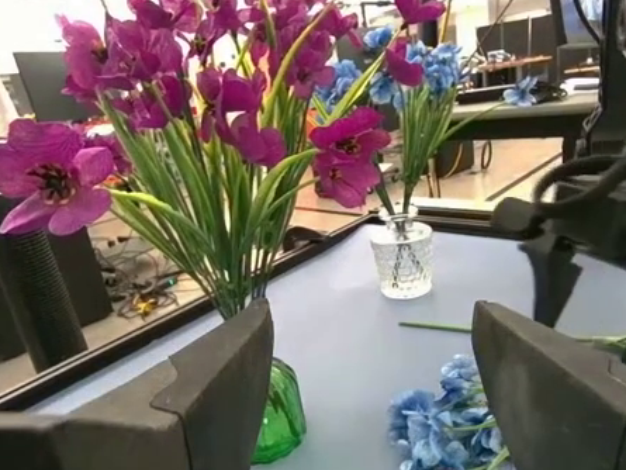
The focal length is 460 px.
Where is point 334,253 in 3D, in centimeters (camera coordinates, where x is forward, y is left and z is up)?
(70.5, -3.4, -3.0)

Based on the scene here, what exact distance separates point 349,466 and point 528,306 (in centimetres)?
27.1

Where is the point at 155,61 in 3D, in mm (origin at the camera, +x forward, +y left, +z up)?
(179, 61, 67)

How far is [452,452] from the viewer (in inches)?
11.33

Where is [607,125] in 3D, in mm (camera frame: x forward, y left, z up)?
(513, -343, 127)

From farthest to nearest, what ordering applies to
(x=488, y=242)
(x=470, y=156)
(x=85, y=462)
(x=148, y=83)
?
(x=470, y=156), (x=488, y=242), (x=148, y=83), (x=85, y=462)

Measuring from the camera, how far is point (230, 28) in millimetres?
214

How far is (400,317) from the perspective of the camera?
0.493m

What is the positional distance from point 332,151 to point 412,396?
247 millimetres

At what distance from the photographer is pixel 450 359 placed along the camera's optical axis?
406 mm

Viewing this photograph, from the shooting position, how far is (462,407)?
31.7 centimetres

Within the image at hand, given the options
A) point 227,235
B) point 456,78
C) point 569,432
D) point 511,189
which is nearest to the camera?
point 569,432

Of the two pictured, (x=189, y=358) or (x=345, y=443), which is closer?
(x=189, y=358)

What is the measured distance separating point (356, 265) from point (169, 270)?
2.814 meters

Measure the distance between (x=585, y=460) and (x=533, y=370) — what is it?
16 mm

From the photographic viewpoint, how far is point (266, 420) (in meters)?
0.322

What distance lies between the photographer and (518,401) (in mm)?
83

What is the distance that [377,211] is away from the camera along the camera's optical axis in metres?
0.824

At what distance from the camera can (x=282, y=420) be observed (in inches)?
12.80

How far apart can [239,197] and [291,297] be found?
0.364 metres

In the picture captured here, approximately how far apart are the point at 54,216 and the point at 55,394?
414mm

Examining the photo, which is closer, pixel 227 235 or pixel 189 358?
pixel 189 358

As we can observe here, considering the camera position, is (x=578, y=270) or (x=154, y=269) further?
(x=154, y=269)
